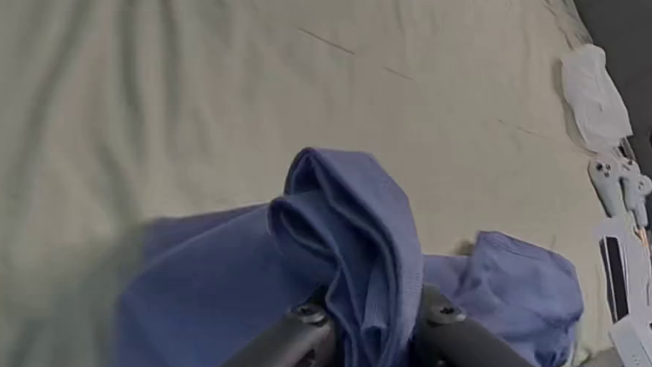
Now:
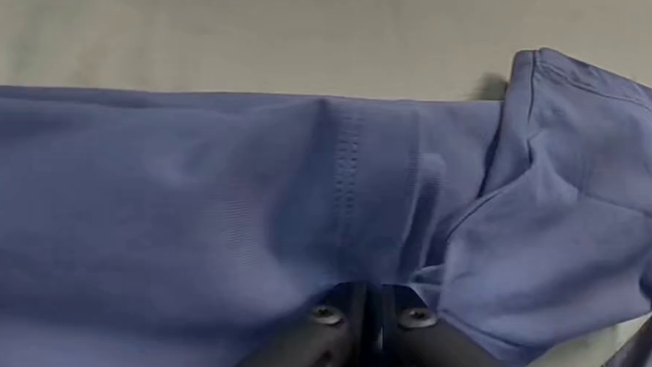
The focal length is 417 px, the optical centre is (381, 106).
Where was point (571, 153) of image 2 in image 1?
[498, 282]
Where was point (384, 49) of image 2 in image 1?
[417, 228]
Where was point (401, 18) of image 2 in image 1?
[425, 212]
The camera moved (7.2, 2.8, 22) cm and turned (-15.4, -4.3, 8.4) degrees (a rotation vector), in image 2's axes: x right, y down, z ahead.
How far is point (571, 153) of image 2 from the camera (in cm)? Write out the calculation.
Same point in image 1: (498, 282)
Lens distortion: too large to triangulate
Depth by eye ~ 16.2 cm
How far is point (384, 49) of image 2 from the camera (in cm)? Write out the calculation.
Same point in image 1: (417, 228)
Lens distortion: small
Corrected for the turn = (417, 228) rotated by (15.4, 4.3, -8.4) degrees = (456, 105)
Shift in x = 456 - 384 = 72 px
Pixels from centre = 456 - 381 = 75 px
Depth = (focal length * move right - pixels from centre * move ahead) / shift = (417 * 7.2 - 75 * 22) / 72 = (3002.4 - 1650) / 72 = 1352.4 / 72 = 18.8 cm
